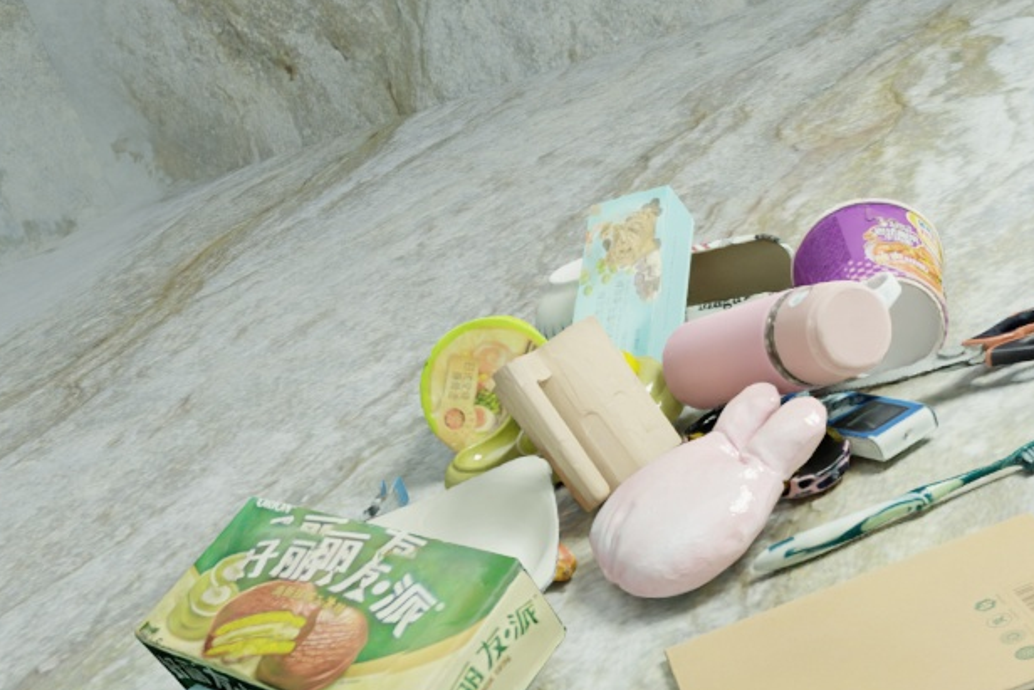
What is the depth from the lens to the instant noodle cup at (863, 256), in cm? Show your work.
Edge pixels: (870, 199), (871, 375)
True span across the line of sight: about 12.1 cm
Span in the image = sqrt((871 - 870)^2 + (375 - 199)^2) = 176 px
Focal length: about 1540 px
Depth = focal length * true span / span in the image = 1540 * 12.1 / 176 = 105.9 cm
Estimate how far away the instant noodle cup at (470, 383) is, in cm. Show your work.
Edge pixels: (512, 316), (451, 450)
True span across the line of sight: about 11.6 cm
Span in the image = sqrt((512 - 451)^2 + (450 - 316)^2) = 147 px
Depth = focal length * true span / span in the image = 1540 * 11.6 / 147 = 121.5 cm
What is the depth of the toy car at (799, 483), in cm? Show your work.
Edge pixels: (685, 437), (849, 468)
True span across the line of sight: about 10.5 cm
Span in the image = sqrt((849 - 685)^2 + (468 - 437)^2) = 167 px
Depth = focal length * true span / span in the image = 1540 * 10.5 / 167 = 96.8 cm
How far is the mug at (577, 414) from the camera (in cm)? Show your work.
Edge pixels: (537, 348), (635, 473)
True span across the line of sight: about 10.3 cm
Span in the image = sqrt((635 - 537)^2 + (473 - 348)^2) = 159 px
Depth = focal length * true span / span in the image = 1540 * 10.3 / 159 = 99.8 cm
